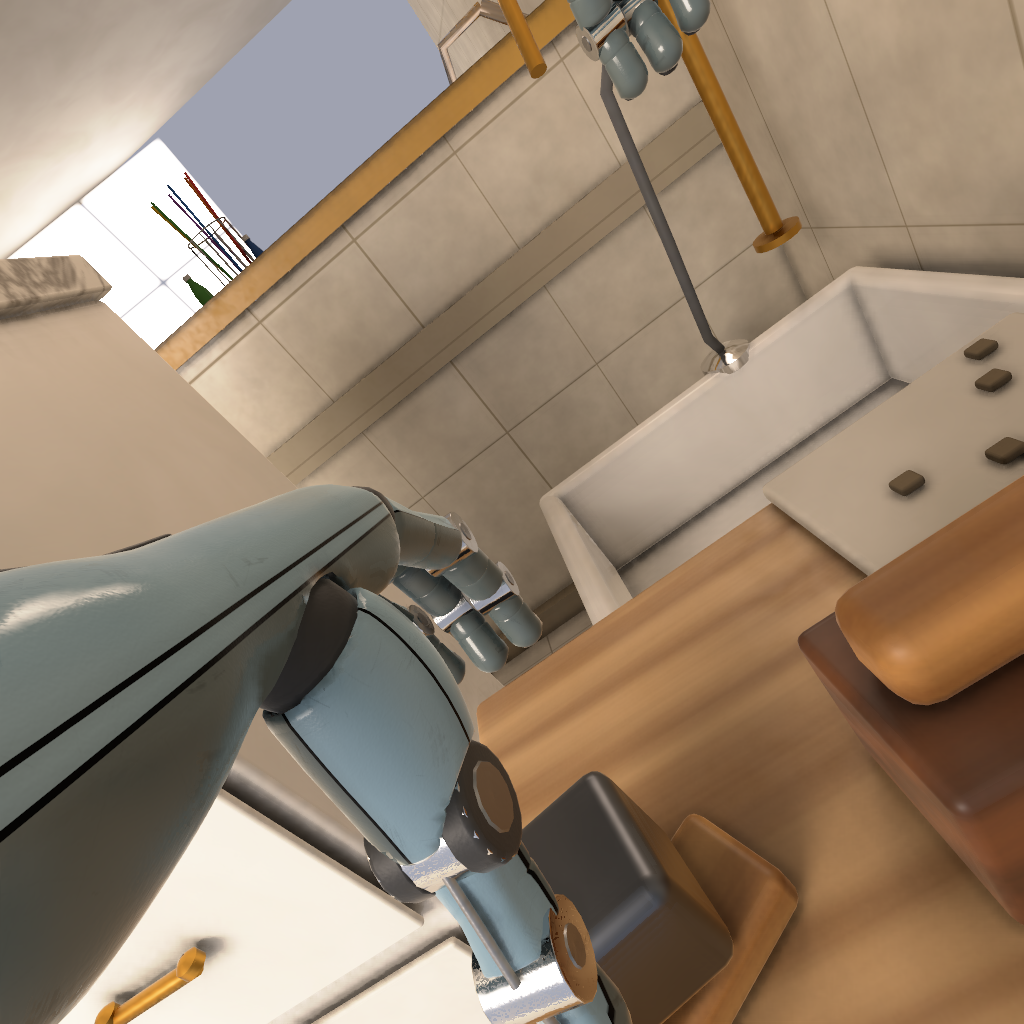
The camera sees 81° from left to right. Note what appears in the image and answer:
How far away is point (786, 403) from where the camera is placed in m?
1.320

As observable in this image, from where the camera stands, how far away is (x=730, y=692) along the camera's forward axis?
32.2cm

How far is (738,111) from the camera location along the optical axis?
52.34 inches

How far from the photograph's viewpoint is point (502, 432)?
164.4 centimetres

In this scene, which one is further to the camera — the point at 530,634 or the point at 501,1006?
the point at 530,634

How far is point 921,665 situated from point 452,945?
1.905ft

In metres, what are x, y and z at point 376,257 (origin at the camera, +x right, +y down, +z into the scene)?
(-0.321, -0.602, 1.421)

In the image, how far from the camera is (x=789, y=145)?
1.251m

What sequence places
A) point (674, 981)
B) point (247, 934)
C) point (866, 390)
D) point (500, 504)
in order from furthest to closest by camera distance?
point (500, 504)
point (866, 390)
point (247, 934)
point (674, 981)

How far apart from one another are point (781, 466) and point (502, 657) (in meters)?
1.285

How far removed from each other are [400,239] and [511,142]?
331mm

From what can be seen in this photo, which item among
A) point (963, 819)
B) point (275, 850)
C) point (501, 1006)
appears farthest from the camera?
point (275, 850)

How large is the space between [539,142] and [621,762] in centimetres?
142.7

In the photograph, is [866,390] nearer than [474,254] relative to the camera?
Yes

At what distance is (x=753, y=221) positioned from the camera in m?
1.506

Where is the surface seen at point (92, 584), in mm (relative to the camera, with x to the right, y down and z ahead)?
(-47, 8, 68)

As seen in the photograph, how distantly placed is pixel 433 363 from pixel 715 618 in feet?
4.211

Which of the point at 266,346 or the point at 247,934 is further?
the point at 266,346

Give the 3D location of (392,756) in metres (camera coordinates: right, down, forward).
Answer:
(-0.020, 0.042, 0.102)

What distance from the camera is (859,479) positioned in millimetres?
356

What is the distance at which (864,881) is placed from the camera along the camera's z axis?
0.227 metres

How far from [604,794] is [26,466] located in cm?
51.3

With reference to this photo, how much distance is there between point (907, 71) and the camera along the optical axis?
2.939 feet
